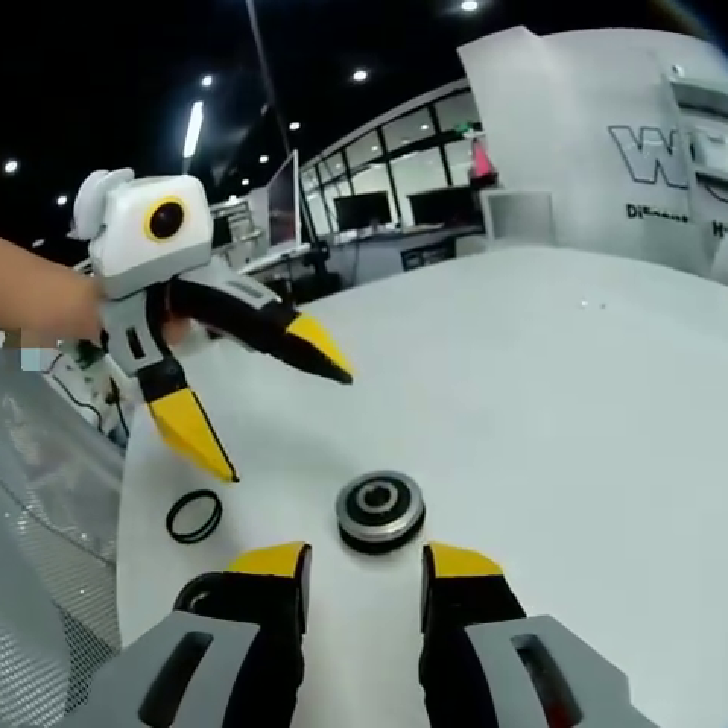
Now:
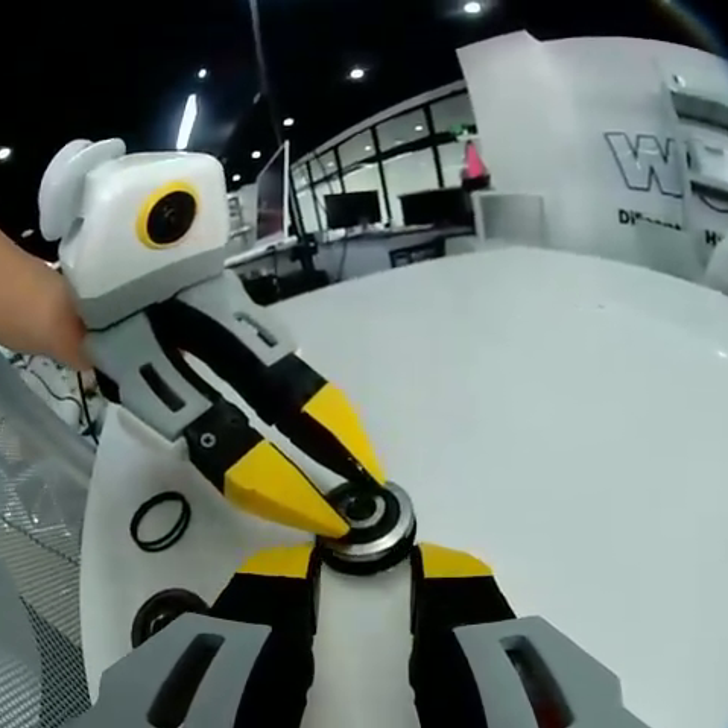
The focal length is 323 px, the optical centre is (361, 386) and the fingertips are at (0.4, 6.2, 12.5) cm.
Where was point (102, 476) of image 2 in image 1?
[133, 473]
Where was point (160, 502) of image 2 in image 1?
[194, 498]
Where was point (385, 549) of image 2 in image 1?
[397, 530]
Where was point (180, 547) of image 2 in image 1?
[214, 539]
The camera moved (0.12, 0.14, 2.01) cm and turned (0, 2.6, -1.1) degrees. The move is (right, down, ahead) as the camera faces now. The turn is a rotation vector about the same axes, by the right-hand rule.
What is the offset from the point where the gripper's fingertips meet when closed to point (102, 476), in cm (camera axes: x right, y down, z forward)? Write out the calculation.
Same point in image 1: (133, 473)
Lens distortion: too large to triangulate
Estimated depth ~ 19.3 cm
Right of the camera ~ -21.1 cm
Down from the camera ~ 7.4 cm
From the fingertips = (right, down, depth) - fingertips = (-21.1, 7.4, 19.3) - (0.4, 6.2, 12.5) = (-21.5, 1.2, 6.8) cm
Would the fingertips close on that exact spot? no
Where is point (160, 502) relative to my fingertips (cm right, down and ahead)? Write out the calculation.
Same point in image 1: (194, 498)
Lens distortion: too large to triangulate
Estimated depth ~ 16.7 cm
Right of the camera ~ -12.8 cm
Down from the camera ~ 7.4 cm
From the fingertips = (right, down, depth) - fingertips = (-12.8, 7.4, 16.7) - (0.4, 6.2, 12.5) = (-13.2, 1.2, 4.2) cm
Would the fingertips close on that exact spot? no
